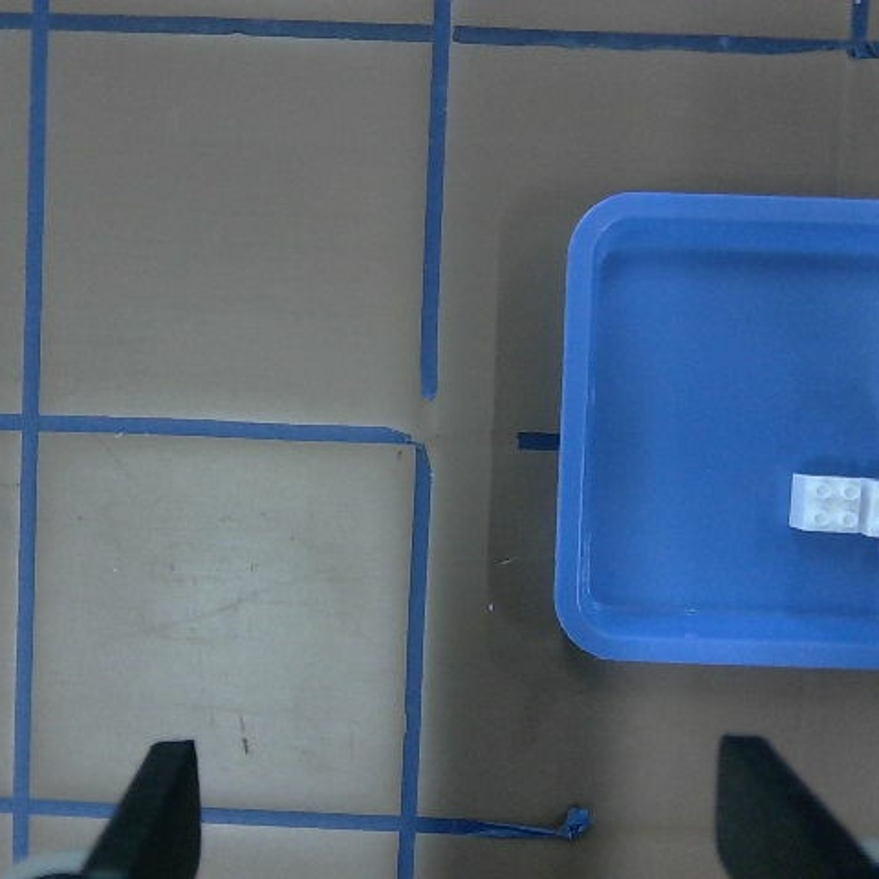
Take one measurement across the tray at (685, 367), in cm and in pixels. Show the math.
Actual size ≈ 25.4 cm
Opposite edges: (764, 664), (779, 198)
Size in pixels = √((779 − 764)² + (664 − 198)²) = 466 px
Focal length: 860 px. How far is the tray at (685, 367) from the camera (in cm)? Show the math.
Depth = focal length × actual size / size in pixels = 860 × 25.4 / 466 = 46.9 cm
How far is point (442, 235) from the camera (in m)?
0.497
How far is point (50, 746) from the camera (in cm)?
53.5
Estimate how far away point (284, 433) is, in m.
0.511
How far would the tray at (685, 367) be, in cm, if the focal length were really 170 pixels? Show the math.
Depth = focal length × actual size / size in pixels = 170 × 25.4 / 466 = 9.3 cm
